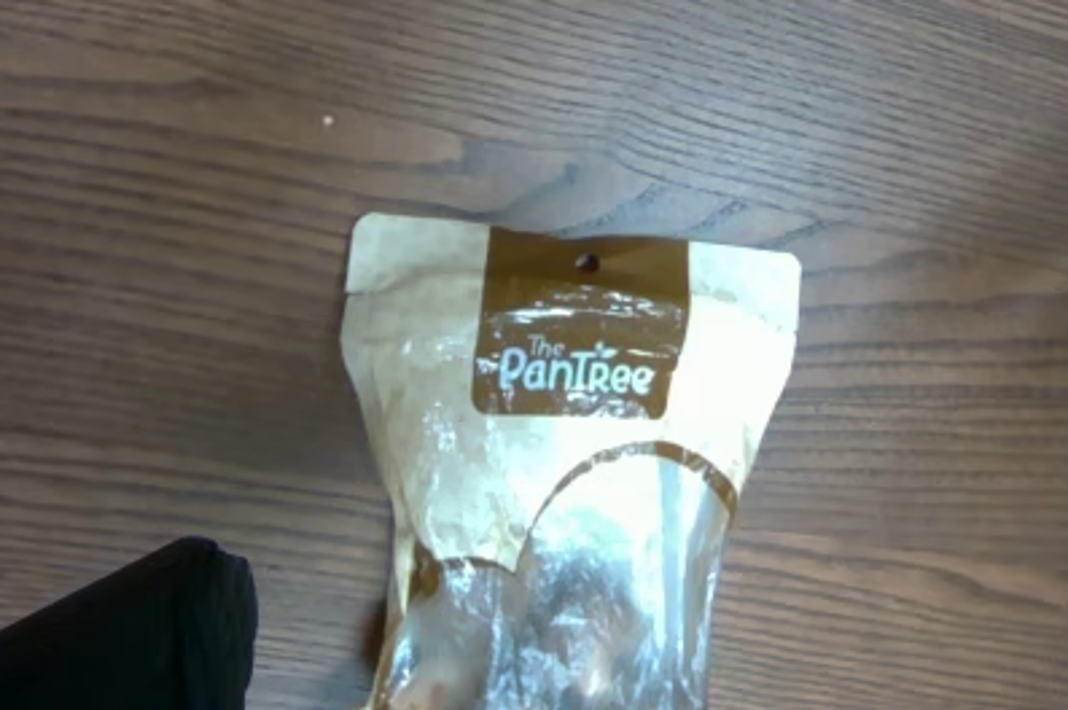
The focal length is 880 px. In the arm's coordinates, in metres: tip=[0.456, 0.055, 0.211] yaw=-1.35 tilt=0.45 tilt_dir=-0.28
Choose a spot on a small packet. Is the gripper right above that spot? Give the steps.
Small packet: at (568, 364)
Going straight down, the gripper lands at: (519, 347)
Gap right in the picture ≈ 0.017 m
Gap up in the picture ≈ -0.006 m
Picture right, in the arm's axes = (cos(yaw), sin(yaw)) = (cos(-1.35), sin(-1.35)) = (0.219, -0.976)
Picture up, in the arm's axes = (-sin(yaw), cos(yaw)) = (0.976, 0.219)
Move = gap right × picture right + gap up × picture up = 0.017 × (0.219, -0.976) + (-0.006) × (0.976, 0.219) = (-0.002, -0.018) m
New position = tip + move = (0.456, 0.055) + (-0.002, -0.018) = (0.454, 0.037) m
Length of the move = √((-0.002)² + (-0.018)²) = 0.018 m
Lined up (within 0.02 m)? 0.018 < 0.02, so yes
